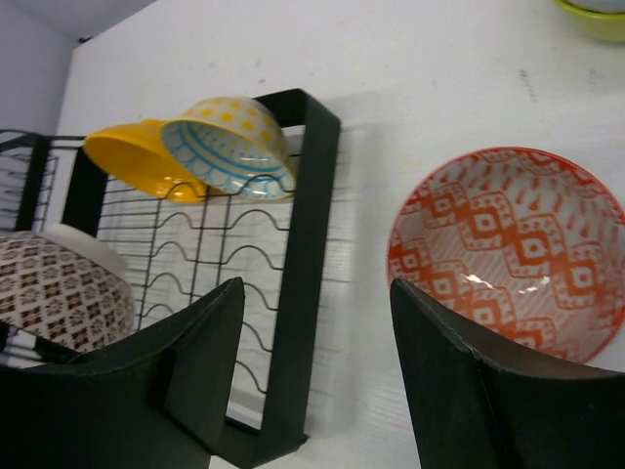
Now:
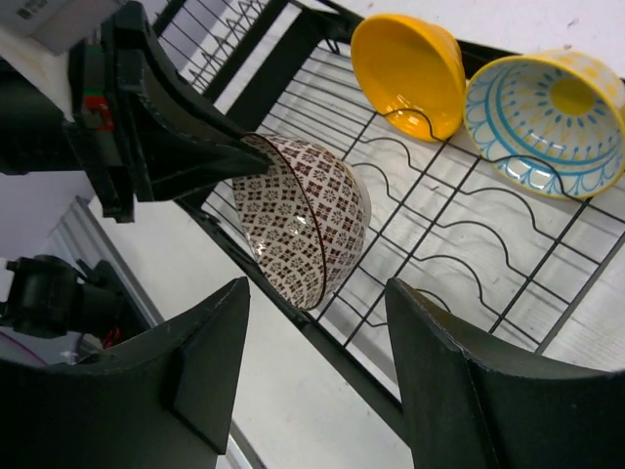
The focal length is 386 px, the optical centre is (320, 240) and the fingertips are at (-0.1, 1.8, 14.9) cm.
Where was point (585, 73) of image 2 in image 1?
[201, 115]
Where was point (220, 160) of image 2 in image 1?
out of view
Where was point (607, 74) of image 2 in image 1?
[224, 105]
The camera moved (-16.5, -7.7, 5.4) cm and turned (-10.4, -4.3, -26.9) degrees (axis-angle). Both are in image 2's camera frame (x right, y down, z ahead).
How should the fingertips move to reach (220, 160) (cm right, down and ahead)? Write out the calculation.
In image 1: out of view, so can't triangulate
Depth ≈ 23.6 cm
Right of the camera = (x - centre x) × depth / focal length = (220 - 320) × 23.6 / 386 = -6.1 cm
Down from the camera = (y - centre y) × depth / focal length = (160 - 240) × 23.6 / 386 = -4.9 cm
From the fingertips = (right, down, depth) - fingertips = (-6.1, -4.9, 23.6) - (-0.1, 1.8, 14.9) = (-6.0, -6.7, 8.7) cm
Between the fingers? no
